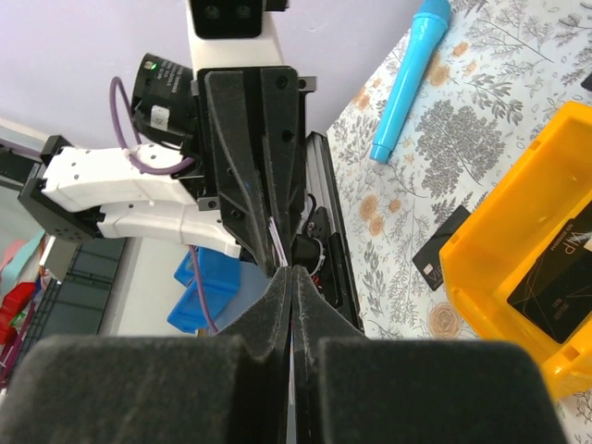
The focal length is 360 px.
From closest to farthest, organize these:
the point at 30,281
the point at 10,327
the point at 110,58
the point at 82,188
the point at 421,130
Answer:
the point at 82,188, the point at 421,130, the point at 110,58, the point at 10,327, the point at 30,281

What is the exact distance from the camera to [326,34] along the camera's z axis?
62.9 cm

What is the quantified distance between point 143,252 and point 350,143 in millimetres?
2289

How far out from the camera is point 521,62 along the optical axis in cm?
38.4

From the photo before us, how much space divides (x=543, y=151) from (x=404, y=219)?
0.22 metres

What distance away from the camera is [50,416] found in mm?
29

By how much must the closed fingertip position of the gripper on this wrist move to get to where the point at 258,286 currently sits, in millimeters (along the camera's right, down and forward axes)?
(-81, 111, 639)

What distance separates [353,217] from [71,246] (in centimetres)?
73.7

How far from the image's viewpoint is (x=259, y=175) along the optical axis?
8.28 inches

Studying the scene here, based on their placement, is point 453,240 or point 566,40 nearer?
point 453,240

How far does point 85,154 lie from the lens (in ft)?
1.36

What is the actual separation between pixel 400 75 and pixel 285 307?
505 mm

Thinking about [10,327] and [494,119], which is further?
[10,327]

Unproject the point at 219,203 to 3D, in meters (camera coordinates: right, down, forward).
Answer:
(-0.053, -0.015, 0.250)

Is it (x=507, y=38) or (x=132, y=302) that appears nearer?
(x=507, y=38)

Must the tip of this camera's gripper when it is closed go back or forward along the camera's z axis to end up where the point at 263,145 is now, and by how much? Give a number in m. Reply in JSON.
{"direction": "forward", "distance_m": 0.070}

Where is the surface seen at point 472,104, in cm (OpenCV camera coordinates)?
(20.7, -14.2, 42.5)

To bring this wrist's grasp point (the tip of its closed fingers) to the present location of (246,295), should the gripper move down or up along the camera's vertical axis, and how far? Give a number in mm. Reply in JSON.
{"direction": "down", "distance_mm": 139}

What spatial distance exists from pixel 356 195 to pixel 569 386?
390 mm

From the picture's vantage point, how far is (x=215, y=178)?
251 millimetres

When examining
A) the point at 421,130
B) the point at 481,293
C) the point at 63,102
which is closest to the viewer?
the point at 481,293

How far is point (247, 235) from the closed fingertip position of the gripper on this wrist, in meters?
0.09

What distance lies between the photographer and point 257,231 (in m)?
0.20

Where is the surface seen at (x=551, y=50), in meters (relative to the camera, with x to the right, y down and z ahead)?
(0.254, -0.175, 0.357)

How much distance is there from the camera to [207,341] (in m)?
0.03

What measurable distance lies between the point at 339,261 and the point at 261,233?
368mm

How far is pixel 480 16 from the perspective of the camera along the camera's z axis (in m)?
0.46
